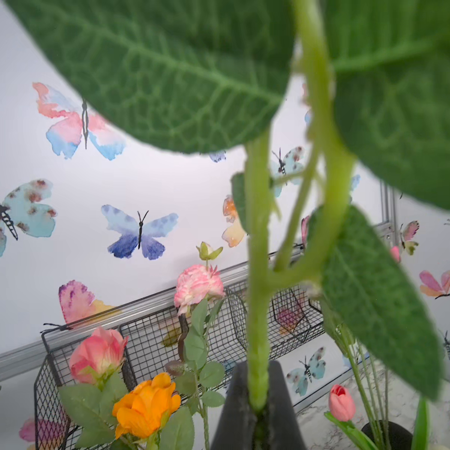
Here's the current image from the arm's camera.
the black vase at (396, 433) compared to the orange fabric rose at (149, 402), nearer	the orange fabric rose
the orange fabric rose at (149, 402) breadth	0.05 m
